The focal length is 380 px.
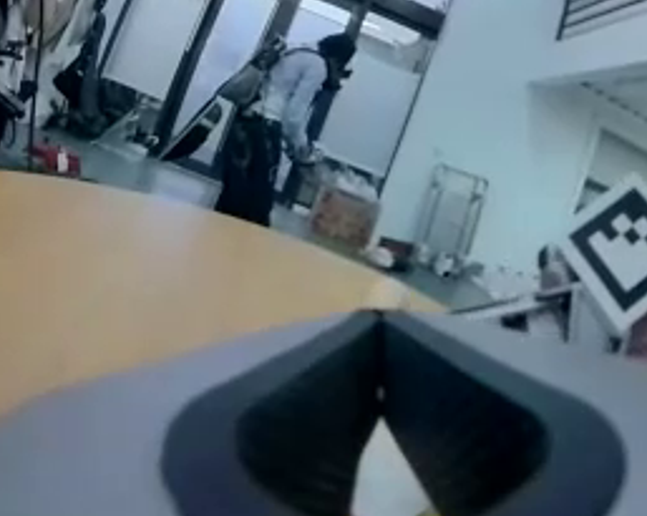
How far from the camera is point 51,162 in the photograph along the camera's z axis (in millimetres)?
1414

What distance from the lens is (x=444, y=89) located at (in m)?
3.091

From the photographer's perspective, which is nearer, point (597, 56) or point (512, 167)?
point (597, 56)

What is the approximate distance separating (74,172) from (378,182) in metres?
2.614

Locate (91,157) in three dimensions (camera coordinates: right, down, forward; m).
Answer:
(-1.752, -0.648, 2.597)

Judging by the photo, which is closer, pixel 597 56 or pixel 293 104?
pixel 293 104

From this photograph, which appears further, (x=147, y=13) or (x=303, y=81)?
(x=147, y=13)

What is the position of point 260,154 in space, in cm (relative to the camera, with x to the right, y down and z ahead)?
(-29.5, -46.0, 169.9)

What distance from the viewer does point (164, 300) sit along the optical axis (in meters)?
0.443

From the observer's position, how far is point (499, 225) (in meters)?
3.551

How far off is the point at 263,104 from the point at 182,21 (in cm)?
222.8

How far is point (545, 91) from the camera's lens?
10.272 feet

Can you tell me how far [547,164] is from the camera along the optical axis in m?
3.387

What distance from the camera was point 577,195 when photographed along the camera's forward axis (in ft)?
11.563

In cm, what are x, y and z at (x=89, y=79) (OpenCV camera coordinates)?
(-201.1, -134.6, 269.9)

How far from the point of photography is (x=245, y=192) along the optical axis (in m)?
1.767

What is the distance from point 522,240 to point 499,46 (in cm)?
196.7

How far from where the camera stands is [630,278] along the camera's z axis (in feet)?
0.587

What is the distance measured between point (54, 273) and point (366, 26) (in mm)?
3517

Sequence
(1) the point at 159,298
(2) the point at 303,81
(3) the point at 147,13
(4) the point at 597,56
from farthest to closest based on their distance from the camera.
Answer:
(3) the point at 147,13 > (4) the point at 597,56 > (2) the point at 303,81 > (1) the point at 159,298

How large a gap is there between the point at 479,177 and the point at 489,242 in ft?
2.277

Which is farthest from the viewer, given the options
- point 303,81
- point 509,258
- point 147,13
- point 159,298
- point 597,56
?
point 509,258

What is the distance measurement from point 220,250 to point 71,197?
24.6 centimetres
